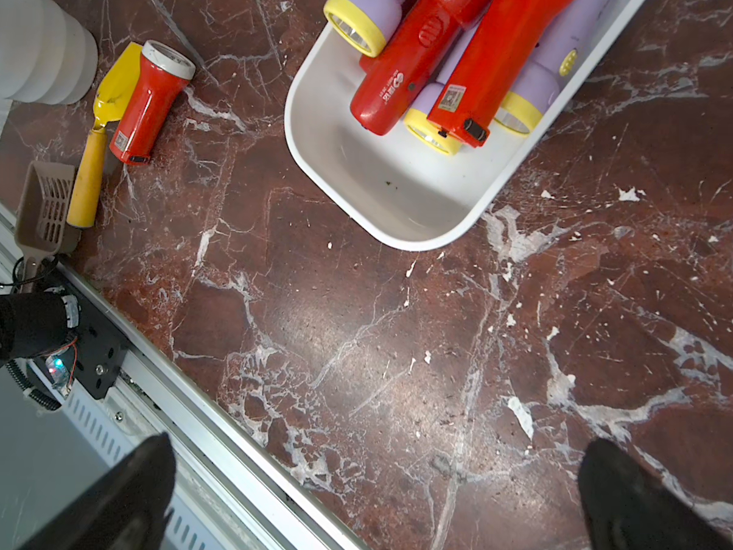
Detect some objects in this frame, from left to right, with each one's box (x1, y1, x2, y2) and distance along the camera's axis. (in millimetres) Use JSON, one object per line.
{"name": "yellow trowel", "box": [67, 42, 142, 228], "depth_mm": 437}
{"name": "red flashlight", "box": [110, 41, 195, 164], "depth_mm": 396}
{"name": "purple flashlight", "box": [404, 21, 479, 155], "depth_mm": 287}

